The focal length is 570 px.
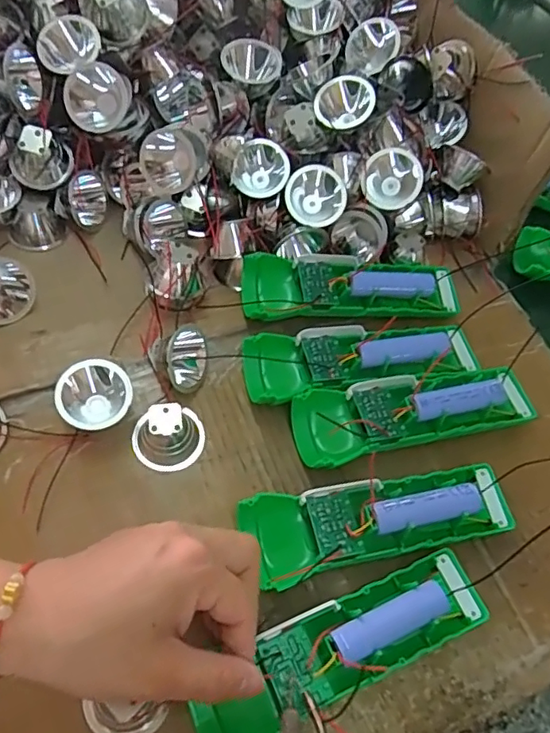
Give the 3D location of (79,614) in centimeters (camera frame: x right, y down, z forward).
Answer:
(-7.7, 9.8, 22.3)

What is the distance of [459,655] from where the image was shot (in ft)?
1.00

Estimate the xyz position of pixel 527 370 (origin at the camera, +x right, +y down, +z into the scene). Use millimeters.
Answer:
(176, 3, 394)

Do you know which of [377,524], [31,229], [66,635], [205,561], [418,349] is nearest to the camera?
[66,635]

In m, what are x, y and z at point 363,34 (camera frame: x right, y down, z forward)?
(0.066, -0.246, 0.419)

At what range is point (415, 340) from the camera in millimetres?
376

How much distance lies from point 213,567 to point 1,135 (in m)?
0.34

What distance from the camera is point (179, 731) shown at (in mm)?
278

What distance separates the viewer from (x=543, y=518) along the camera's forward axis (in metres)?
0.34

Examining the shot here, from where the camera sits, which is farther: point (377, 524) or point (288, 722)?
point (377, 524)

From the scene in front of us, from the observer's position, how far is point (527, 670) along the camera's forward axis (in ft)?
0.99

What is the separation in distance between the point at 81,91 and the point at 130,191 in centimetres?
7.2

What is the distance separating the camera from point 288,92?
16.06 inches

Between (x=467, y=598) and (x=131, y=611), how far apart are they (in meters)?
0.18

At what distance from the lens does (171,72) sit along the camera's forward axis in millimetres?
389

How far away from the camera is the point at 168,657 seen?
231 mm

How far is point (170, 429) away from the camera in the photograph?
1.098ft

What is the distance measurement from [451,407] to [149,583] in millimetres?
211

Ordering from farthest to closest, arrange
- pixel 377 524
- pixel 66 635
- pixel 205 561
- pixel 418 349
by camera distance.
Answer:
pixel 418 349 → pixel 377 524 → pixel 205 561 → pixel 66 635

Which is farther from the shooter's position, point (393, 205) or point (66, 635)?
point (393, 205)

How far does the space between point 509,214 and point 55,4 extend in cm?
34.5

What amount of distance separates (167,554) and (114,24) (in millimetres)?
347

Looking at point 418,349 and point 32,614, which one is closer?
point 32,614
